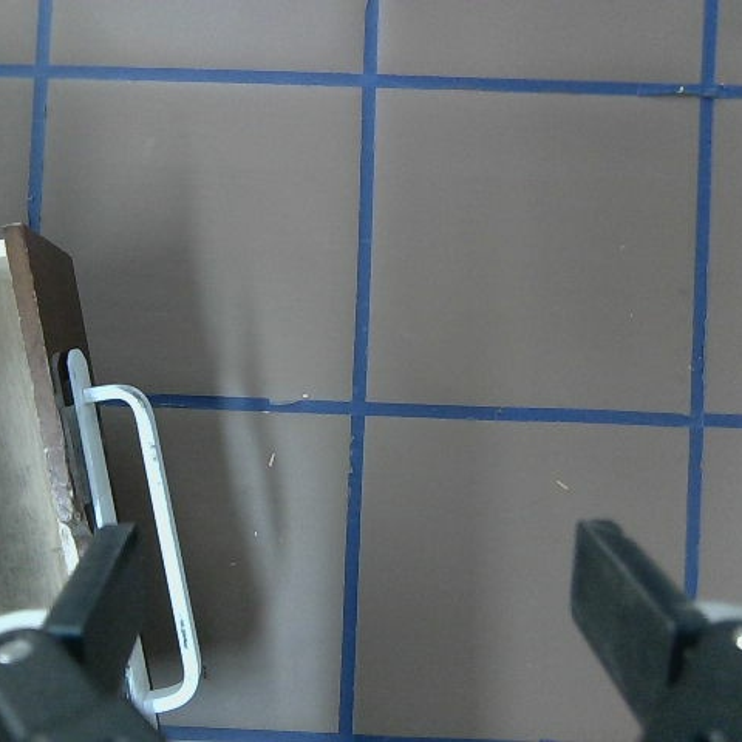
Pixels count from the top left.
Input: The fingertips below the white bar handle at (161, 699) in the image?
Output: no
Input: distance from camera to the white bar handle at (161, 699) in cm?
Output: approx. 37.4 centimeters
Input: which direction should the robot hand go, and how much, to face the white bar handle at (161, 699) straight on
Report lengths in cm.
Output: left: 8.9 centimeters, then down: 17.4 centimeters
